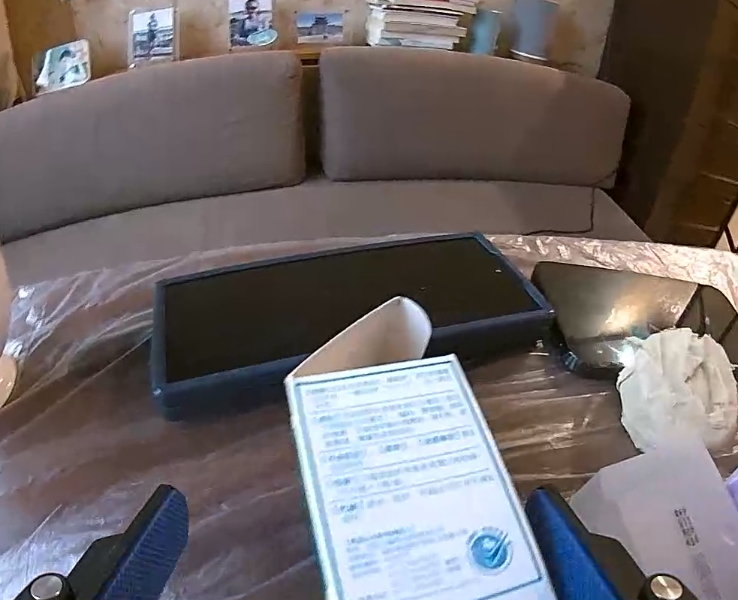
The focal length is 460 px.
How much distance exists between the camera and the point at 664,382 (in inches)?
5.67

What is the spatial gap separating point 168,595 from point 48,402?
96 mm

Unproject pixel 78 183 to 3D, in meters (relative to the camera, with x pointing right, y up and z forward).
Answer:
(-0.696, 0.314, 0.941)

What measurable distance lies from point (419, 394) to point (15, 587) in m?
0.142

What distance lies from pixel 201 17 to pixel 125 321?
119.4 cm

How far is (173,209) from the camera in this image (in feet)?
3.395

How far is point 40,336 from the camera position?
6.79 inches

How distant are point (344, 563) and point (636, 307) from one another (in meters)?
0.192

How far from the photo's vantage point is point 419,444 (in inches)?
3.96

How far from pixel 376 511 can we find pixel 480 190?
3.940 feet

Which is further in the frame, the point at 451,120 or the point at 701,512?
the point at 451,120

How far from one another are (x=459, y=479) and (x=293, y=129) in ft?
3.360

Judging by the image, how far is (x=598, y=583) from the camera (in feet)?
0.213

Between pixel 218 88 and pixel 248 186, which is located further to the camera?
pixel 248 186

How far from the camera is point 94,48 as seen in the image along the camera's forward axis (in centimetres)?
96.7

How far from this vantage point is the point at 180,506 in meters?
0.097

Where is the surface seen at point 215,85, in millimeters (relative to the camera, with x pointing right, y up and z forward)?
(-325, 480, 894)

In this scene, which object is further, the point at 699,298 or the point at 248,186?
the point at 248,186

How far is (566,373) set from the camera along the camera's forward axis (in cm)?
17.6

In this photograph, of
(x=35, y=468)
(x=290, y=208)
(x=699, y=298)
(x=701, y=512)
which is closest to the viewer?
(x=701, y=512)

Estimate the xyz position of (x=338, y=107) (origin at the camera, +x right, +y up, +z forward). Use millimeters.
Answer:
(-66, 447, 995)

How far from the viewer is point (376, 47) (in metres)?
0.968

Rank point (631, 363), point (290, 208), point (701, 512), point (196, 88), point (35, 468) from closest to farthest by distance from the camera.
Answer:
point (701, 512), point (35, 468), point (631, 363), point (196, 88), point (290, 208)
